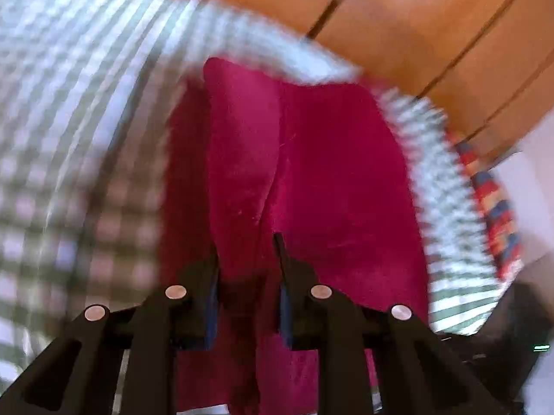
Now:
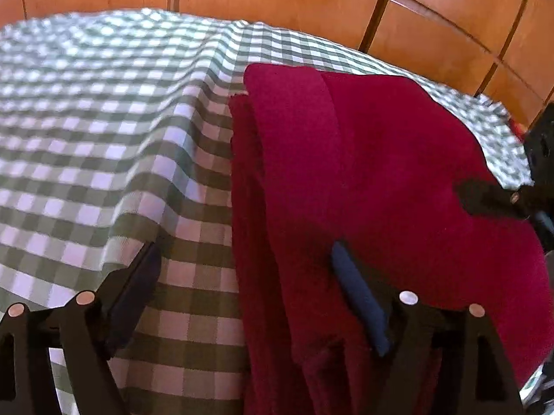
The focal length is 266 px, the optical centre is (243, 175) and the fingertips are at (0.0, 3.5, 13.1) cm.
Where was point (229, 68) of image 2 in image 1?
[172, 48]
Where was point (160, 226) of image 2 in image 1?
[93, 194]
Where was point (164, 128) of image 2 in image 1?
[102, 109]
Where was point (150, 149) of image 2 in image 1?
[88, 130]
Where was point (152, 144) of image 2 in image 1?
[89, 126]
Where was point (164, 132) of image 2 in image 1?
[102, 114]
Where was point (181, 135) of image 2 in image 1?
[117, 113]
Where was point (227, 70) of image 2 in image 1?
[170, 49]
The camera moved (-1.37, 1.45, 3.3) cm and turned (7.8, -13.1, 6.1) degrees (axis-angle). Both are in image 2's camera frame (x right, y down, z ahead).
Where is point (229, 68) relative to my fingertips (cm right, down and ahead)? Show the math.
Same point in image 1: (172, 48)
Lens distortion: too large to triangulate
Estimated depth ≈ 27.9 cm
Right of the camera ≈ -1.6 cm
Down from the camera ≈ -11.9 cm
Offset = (right, down, depth) - fingertips = (-1.6, -11.9, 27.9) - (0.0, 3.5, 13.1) = (-1.6, -15.4, 14.8) cm
Between the fingers? no
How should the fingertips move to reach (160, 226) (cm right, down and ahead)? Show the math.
Same point in image 1: (93, 194)
Lens distortion: too large to triangulate
Estimated depth ≈ 13.9 cm
Right of the camera ≈ -4.5 cm
Down from the camera ≈ 2.8 cm
Offset = (right, down, depth) - fingertips = (-4.5, 2.8, 13.9) - (0.0, 3.5, 13.1) = (-4.5, -0.7, 0.8) cm
Between the fingers? maybe
